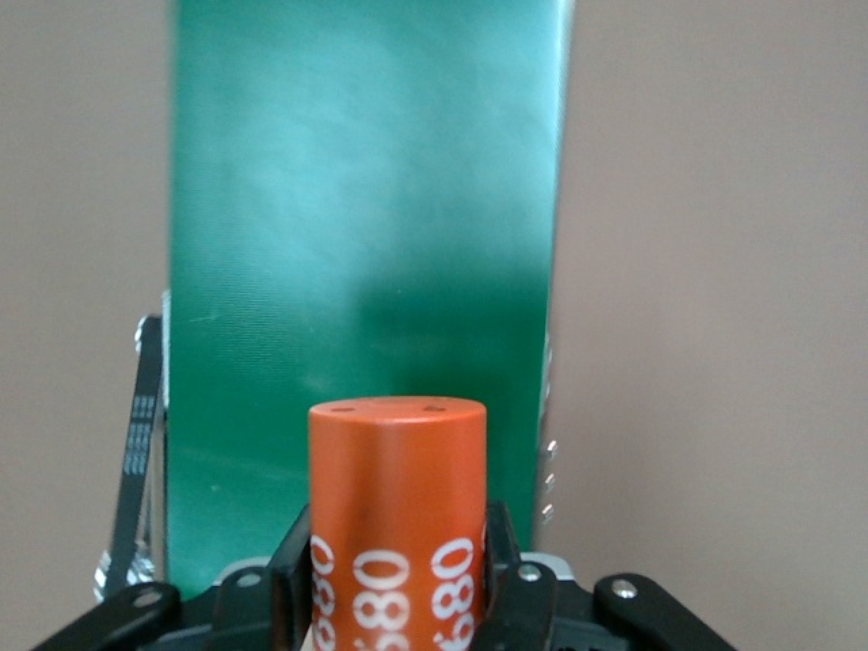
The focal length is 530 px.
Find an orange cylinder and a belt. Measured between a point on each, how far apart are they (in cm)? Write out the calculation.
Orange cylinder: pixel (396, 503), depth ≈ 11.5 cm
Belt: pixel (139, 441), depth ≈ 22.4 cm
Offset in the image plane ≈ 12.0 cm
Depth offset = 22.4 − 11.5 = 10.9 cm
Total distance = √(offset in the image plane² + depth offset²) = √(12.0² + 10.9²) = 16.2 cm
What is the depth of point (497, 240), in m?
0.204
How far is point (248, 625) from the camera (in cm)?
9.2
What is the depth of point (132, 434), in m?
0.225
